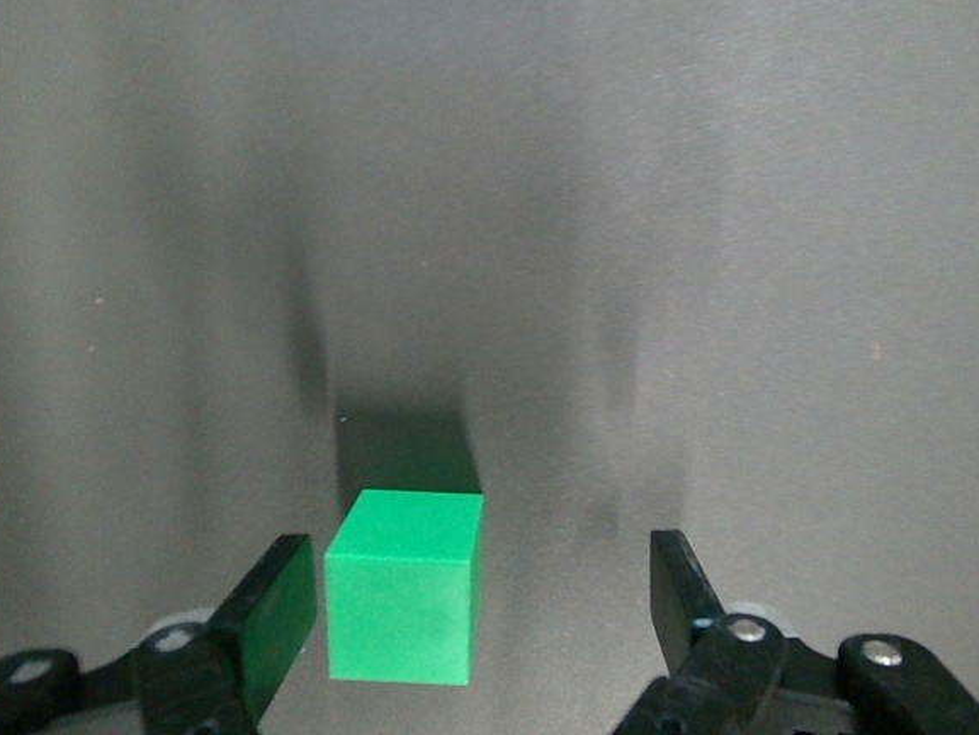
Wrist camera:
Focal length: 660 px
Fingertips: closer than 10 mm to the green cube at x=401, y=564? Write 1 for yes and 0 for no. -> 0
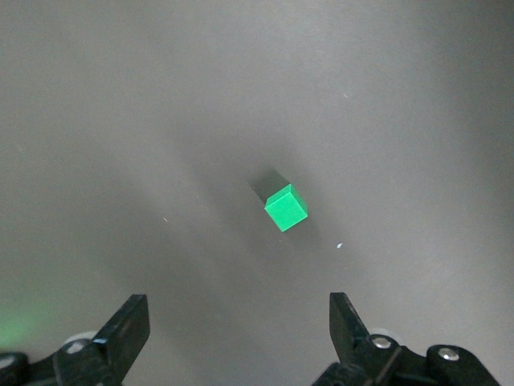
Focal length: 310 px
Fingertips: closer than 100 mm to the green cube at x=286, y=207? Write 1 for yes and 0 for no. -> 0
